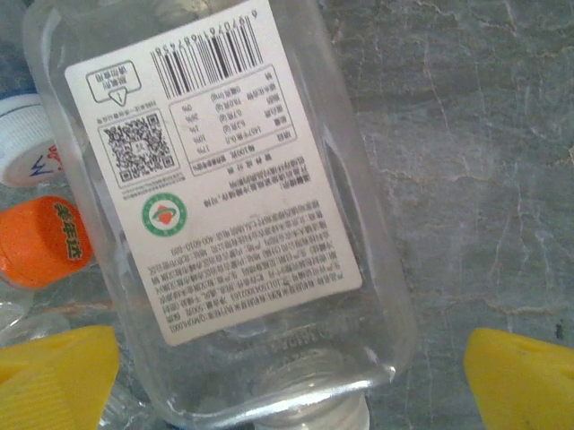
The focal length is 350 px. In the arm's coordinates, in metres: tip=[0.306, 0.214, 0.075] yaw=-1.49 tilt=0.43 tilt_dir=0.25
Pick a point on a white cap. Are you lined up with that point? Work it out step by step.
White cap: at (18, 139)
Going straight down, the gripper lands at: (293, 334)
Gap right in the picture ≈ -0.089 m
Gap up in the picture ≈ 0.057 m
Picture right, in the arm's axes = (cos(yaw), sin(yaw)) = (cos(-1.49), sin(-1.49)) = (0.081, -0.997)
Picture up, in the arm's axes = (-sin(yaw), cos(yaw)) = (0.997, 0.081)
Move = gap right · picture right + gap up · picture up = -0.089 · (0.081, -0.997) + 0.057 · (0.997, 0.081) = (0.050, 0.093) m
Target = tip + move = (0.306, 0.214) + (0.050, 0.093) = (0.356, 0.307) m
Distance to move = √(0.050² + 0.093²) = 0.106 m
Lined up (within 0.02 m)? 0.106 ≥ 0.02, so no
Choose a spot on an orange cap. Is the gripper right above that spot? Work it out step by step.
Orange cap: at (44, 242)
Going straight down, the gripper lands at: (293, 334)
Gap right in the picture ≈ -0.084 m
Gap up in the picture ≈ 0.024 m
Picture right, in the arm's axes = (cos(yaw), sin(yaw)) = (cos(-1.49), sin(-1.49)) = (0.081, -0.997)
Picture up, in the arm's axes = (-sin(yaw), cos(yaw)) = (0.997, 0.081)
Move = gap right · picture right + gap up · picture up = -0.084 · (0.081, -0.997) + 0.024 · (0.997, 0.081) = (0.017, 0.086) m
Target = tip + move = (0.306, 0.214) + (0.017, 0.086) = (0.323, 0.300) m
Distance to move = √(0.017² + 0.086²) = 0.088 m
Lined up (within 0.02 m)? 0.088 ≥ 0.02, so no
